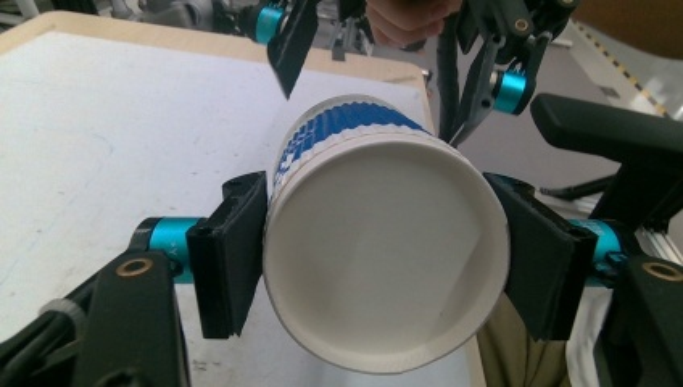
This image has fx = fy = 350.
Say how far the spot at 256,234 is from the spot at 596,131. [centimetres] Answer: 38.2 cm
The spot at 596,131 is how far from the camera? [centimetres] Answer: 34.4 cm
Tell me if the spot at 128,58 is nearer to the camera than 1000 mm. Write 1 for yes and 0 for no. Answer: 1
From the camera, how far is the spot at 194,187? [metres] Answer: 0.297 m
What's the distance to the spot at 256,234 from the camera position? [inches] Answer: 3.5 in
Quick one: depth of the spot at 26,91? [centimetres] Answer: 36.1 cm
